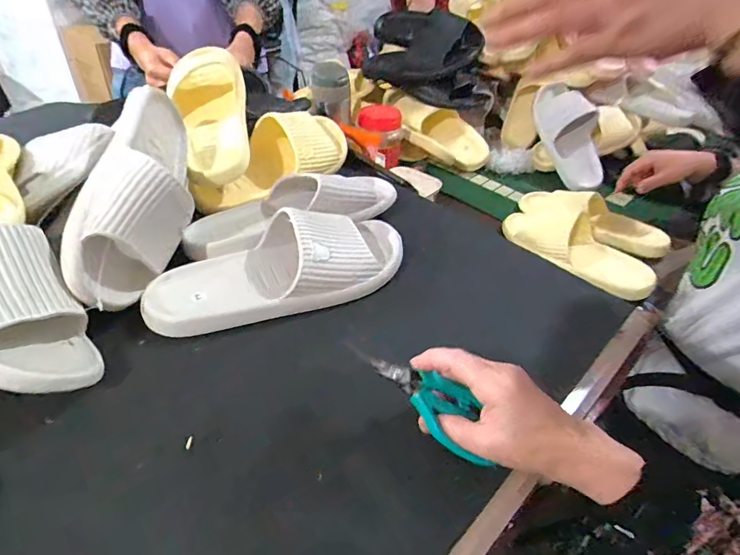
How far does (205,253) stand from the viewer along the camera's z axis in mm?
505

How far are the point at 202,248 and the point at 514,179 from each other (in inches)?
29.26

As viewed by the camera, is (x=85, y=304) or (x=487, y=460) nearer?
(x=487, y=460)

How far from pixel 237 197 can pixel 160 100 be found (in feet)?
0.474

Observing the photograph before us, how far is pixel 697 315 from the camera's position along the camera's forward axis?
0.603 metres

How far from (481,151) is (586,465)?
0.844 m

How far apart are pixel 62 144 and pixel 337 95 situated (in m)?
0.459

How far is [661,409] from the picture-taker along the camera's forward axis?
636 mm

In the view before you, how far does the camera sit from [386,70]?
1187 mm

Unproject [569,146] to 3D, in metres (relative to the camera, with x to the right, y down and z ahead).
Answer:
(0.456, -0.299, 1.018)

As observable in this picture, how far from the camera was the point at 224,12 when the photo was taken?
0.957m

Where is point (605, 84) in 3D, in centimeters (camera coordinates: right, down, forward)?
(56.2, -46.0, 106.4)

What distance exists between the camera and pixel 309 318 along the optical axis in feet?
1.403

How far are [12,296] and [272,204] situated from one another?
31.4 centimetres

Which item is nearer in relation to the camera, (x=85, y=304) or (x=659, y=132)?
(x=85, y=304)

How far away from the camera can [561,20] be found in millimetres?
300

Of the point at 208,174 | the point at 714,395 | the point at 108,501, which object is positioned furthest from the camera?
the point at 714,395

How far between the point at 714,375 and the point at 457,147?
701mm

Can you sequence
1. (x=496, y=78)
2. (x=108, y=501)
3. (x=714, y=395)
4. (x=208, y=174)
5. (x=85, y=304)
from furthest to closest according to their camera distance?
(x=496, y=78) > (x=714, y=395) > (x=208, y=174) > (x=85, y=304) > (x=108, y=501)

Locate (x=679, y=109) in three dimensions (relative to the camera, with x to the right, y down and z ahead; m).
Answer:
(0.728, -0.395, 1.050)

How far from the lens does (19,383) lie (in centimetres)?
33.7

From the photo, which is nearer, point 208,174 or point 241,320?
point 241,320

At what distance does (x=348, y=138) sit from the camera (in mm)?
820
